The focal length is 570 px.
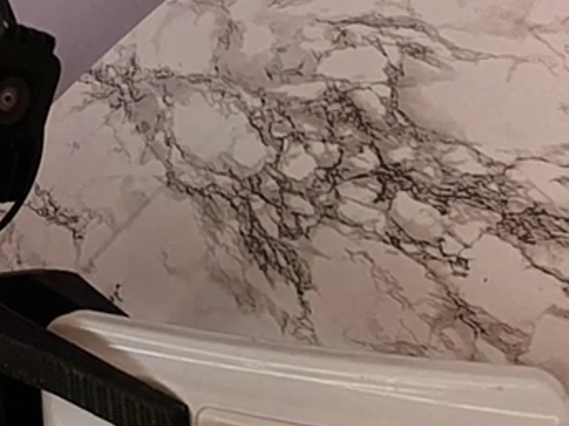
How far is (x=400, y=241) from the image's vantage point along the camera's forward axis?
0.32m

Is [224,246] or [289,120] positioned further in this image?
[289,120]

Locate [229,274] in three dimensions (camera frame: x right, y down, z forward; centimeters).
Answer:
(-3.3, 3.8, 34.8)

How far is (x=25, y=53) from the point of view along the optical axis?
151 millimetres

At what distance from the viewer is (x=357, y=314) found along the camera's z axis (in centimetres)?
30.5

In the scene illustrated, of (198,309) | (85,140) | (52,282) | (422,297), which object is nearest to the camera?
(52,282)

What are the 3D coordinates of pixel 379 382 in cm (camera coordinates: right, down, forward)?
(1.9, 3.3, 10.9)

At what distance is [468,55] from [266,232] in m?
0.19

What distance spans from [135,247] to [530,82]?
0.29 metres

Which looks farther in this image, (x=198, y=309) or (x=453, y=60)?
(x=453, y=60)

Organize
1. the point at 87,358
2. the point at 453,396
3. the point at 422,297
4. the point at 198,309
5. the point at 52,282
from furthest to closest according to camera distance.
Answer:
the point at 198,309 > the point at 422,297 > the point at 52,282 > the point at 87,358 > the point at 453,396

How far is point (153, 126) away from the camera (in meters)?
0.46

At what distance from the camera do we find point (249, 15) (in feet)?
1.65

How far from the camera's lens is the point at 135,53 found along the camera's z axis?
0.53 metres

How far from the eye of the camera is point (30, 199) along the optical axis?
460mm

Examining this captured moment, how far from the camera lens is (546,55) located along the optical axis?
0.36 metres

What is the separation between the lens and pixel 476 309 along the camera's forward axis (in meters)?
0.28

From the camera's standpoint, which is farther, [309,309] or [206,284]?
[206,284]

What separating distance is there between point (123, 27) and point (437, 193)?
459 millimetres

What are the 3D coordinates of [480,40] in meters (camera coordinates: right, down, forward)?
(0.143, -0.125, 0.388)

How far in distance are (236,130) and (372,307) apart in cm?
18.0

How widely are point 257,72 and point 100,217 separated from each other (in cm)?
16.9

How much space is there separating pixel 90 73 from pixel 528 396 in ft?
1.75
